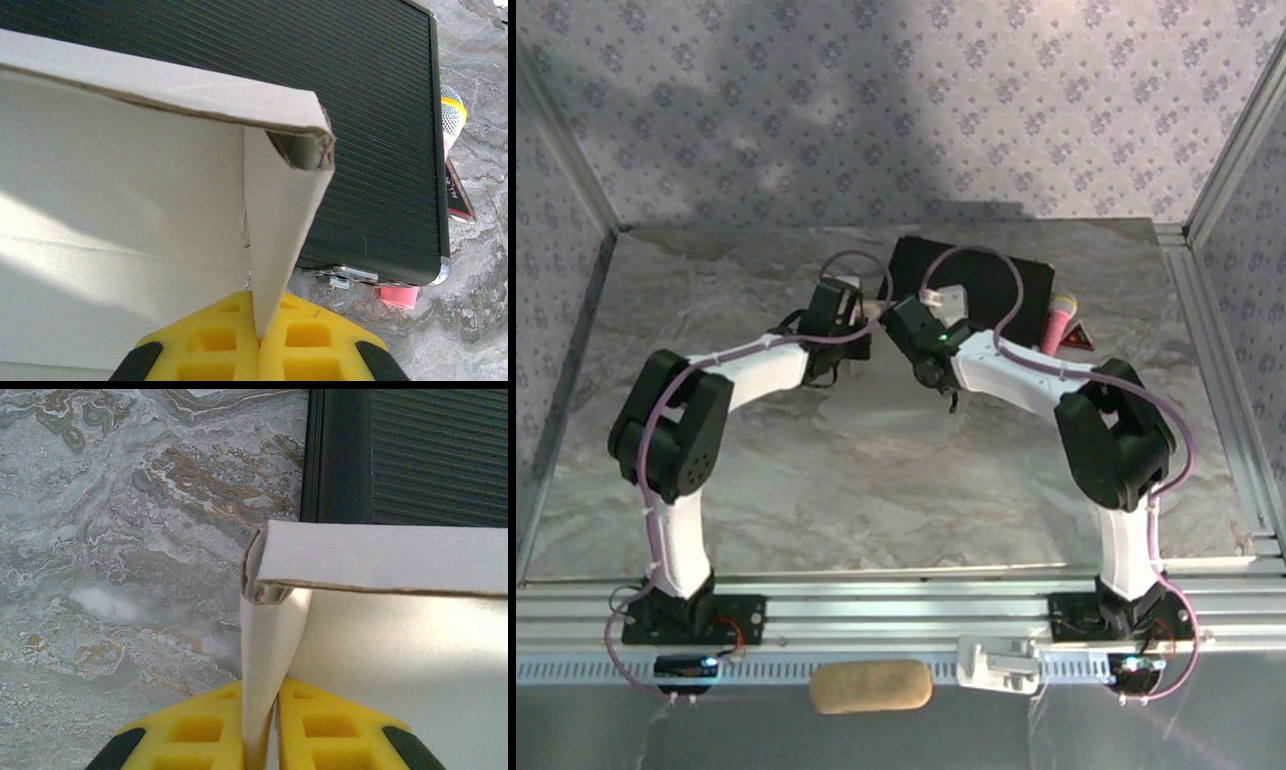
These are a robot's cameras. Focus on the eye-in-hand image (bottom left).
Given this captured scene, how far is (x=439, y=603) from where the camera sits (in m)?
0.101

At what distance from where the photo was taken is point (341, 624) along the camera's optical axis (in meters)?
0.101

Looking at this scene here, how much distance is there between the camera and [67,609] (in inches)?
5.81

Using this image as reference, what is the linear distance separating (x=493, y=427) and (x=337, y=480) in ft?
0.238

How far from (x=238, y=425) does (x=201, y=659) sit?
14.2 centimetres

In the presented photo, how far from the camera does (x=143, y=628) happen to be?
0.149m

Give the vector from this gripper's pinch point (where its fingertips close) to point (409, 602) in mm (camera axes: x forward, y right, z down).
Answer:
(7, 47, -28)

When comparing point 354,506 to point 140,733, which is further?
point 354,506

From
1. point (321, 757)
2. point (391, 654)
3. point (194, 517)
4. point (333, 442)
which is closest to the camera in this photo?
point (321, 757)

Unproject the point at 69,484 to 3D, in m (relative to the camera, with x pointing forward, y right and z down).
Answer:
(0.168, -0.102, -0.052)

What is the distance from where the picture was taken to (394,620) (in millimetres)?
102

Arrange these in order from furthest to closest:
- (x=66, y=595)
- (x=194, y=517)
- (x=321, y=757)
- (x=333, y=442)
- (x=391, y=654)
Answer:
1. (x=194, y=517)
2. (x=66, y=595)
3. (x=333, y=442)
4. (x=391, y=654)
5. (x=321, y=757)

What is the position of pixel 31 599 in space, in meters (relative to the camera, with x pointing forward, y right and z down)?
(0.147, -0.108, 0.009)

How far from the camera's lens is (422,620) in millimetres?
103

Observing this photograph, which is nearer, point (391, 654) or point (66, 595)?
point (391, 654)

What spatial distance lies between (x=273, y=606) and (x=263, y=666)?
0.015m

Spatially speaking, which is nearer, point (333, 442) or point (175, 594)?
point (333, 442)

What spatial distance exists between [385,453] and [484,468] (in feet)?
0.134

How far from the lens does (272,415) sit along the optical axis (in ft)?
0.652

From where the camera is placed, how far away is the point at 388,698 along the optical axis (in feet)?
0.355

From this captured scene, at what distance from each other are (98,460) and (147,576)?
0.076 meters

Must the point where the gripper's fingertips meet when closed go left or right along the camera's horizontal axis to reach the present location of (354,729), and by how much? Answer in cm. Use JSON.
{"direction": "right", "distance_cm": 1.9}

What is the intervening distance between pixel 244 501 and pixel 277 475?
0.090ft

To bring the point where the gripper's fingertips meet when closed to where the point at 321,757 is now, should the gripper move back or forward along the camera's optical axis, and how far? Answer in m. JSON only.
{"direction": "back", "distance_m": 0.035}

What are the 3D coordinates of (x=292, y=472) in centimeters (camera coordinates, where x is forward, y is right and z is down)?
(18.7, 2.1, -6.4)

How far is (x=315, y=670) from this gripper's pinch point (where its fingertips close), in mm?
22

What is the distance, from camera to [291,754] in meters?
0.055
